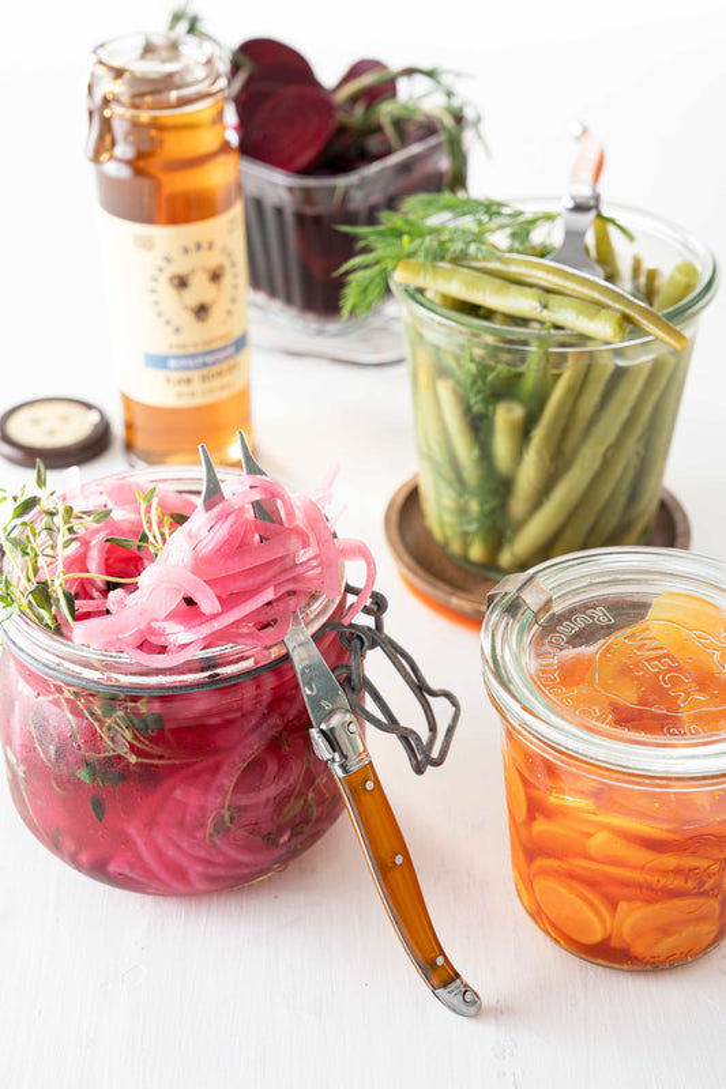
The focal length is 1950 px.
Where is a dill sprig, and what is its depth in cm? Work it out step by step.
Position in the image: (435, 241)
Opposite edges: (339, 271), (555, 214)
Apparent size = √((555 - 339)² + (271 - 214)²) = 223 px
Actual size ≈ 7.8 cm
Depth = focal length × actual size / apparent size = 1950 × 7.8 / 223 = 68.2 cm
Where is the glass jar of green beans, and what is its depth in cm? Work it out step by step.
Position in the image: (550, 406)
Opposite edges: (444, 547), (681, 232)
Apparent size = √((681 - 444)² + (547 - 232)²) = 394 px
Actual size ≈ 13.4 cm
Depth = focal length × actual size / apparent size = 1950 × 13.4 / 394 = 66.3 cm
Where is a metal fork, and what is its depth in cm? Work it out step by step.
Position in the image: (358, 787)
Opposite edges: (203, 448), (465, 1016)
Apparent size = √((465 - 203)² + (1016 - 448)²) = 626 px
Actual size ≈ 17.2 cm
Depth = focal length × actual size / apparent size = 1950 × 17.2 / 626 = 53.6 cm
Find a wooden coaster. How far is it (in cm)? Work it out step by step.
Position in the image: (466, 580)
Opposite edges: (395, 558), (689, 534)
Apparent size = √((689 - 395)² + (558 - 534)²) = 295 px
Actual size ≈ 10.8 cm
Depth = focal length × actual size / apparent size = 1950 × 10.8 / 295 = 71.4 cm
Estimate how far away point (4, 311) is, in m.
0.894
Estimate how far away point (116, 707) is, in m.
0.536
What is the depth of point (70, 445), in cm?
77.4
